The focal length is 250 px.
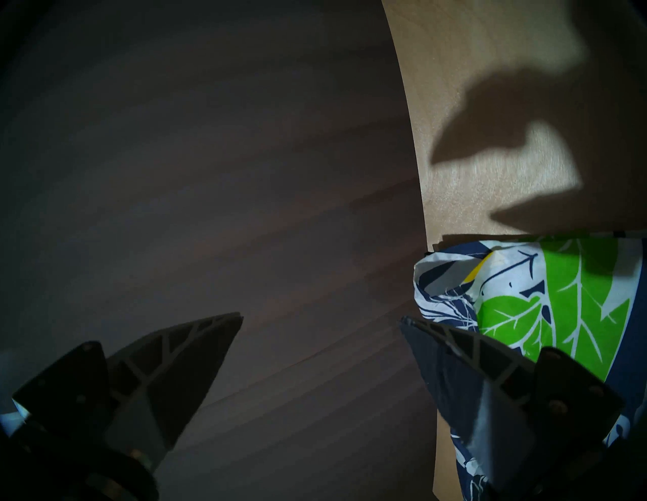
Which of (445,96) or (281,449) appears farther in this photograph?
(281,449)

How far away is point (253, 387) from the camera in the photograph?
789mm

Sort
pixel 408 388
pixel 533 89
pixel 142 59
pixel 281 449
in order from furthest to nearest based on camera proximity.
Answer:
pixel 408 388
pixel 281 449
pixel 142 59
pixel 533 89

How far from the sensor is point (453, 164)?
6.61 inches

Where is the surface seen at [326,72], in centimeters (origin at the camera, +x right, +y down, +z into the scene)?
(2.0, -49.2, 64.3)

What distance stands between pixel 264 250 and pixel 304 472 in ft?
3.482

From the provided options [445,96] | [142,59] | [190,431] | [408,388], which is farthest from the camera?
[408,388]

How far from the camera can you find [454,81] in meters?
0.139

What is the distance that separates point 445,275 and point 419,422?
4.787 ft

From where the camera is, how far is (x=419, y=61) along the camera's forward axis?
155 mm

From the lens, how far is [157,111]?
1.647ft

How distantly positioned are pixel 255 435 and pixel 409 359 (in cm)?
71.4

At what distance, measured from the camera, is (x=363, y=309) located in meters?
0.895

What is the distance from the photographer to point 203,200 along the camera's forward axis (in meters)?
0.602

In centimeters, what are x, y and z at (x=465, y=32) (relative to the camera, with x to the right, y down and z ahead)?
(8.6, -12.7, 11.5)

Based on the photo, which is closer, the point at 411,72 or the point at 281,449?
the point at 411,72

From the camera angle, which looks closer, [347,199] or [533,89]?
[533,89]

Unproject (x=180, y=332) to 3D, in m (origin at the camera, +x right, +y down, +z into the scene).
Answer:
(-0.048, 0.029, 0.080)

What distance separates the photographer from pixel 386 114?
2.478 ft

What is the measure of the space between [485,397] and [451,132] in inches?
6.47

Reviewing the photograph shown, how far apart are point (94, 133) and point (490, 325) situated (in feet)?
2.524

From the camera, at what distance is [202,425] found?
2.458ft

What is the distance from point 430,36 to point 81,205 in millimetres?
724
